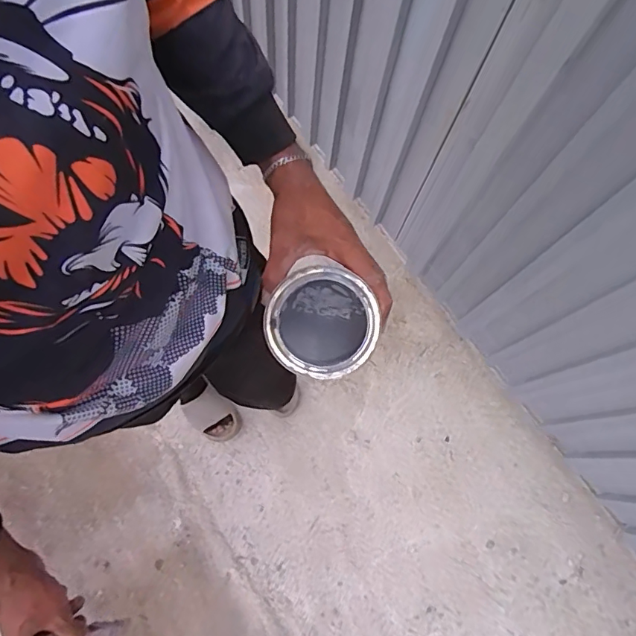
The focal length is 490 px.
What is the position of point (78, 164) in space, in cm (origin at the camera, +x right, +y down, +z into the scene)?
(-11.5, -7.4, 23.4)

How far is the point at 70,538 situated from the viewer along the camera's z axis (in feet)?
4.21

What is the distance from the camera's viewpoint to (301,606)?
1277 mm

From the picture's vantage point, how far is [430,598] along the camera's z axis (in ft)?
4.18

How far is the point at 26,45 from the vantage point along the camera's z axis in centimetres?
19.5

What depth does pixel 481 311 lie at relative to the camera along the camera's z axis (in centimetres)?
122.9

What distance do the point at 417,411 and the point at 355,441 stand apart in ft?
0.66

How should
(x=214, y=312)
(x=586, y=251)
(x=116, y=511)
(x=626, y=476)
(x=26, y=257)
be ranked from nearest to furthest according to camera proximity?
(x=26, y=257)
(x=214, y=312)
(x=586, y=251)
(x=626, y=476)
(x=116, y=511)

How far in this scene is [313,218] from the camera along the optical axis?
0.47 metres

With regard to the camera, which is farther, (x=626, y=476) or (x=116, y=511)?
(x=116, y=511)

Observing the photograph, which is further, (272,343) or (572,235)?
(572,235)

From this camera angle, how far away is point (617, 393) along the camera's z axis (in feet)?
3.26

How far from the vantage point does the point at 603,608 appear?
1.28 m

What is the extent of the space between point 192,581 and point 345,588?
403 millimetres

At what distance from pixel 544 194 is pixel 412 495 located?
2.814 feet

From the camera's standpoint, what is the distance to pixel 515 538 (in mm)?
1321

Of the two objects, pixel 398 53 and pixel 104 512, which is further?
pixel 104 512

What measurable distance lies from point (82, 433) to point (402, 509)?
3.352 feet

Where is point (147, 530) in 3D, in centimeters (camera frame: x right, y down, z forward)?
(-45.6, 57.0, 130.3)

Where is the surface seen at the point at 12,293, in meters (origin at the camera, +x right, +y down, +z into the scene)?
(-0.160, -0.013, 0.254)

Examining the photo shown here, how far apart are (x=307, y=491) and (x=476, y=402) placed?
54.9 cm

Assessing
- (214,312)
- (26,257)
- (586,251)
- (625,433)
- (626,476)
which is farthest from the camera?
(626,476)

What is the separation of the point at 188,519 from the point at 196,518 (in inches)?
0.85
